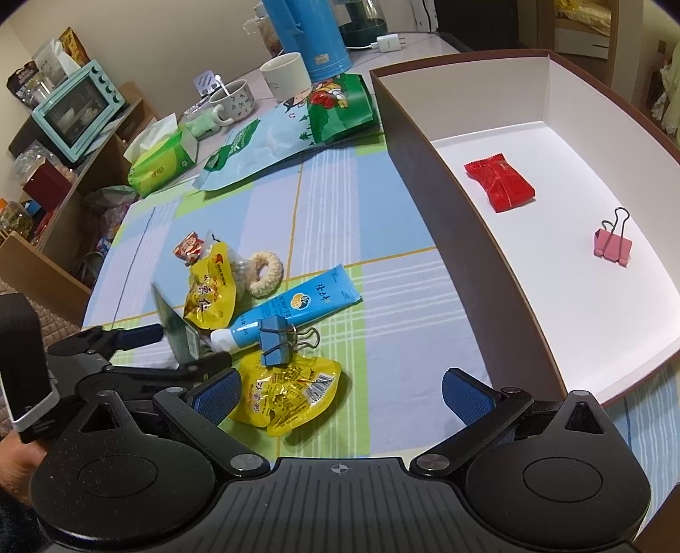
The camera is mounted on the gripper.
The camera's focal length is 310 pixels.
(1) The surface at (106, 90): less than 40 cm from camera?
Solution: No
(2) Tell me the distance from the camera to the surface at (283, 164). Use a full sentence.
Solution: The estimated depth of the surface at (283, 164) from the camera is 41.5 cm.
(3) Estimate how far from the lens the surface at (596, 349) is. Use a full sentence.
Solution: The surface at (596, 349) sits 19.6 cm from the camera.
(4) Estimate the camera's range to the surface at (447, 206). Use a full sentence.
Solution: Relative to the camera, the surface at (447, 206) sits at a depth of 19.7 cm.
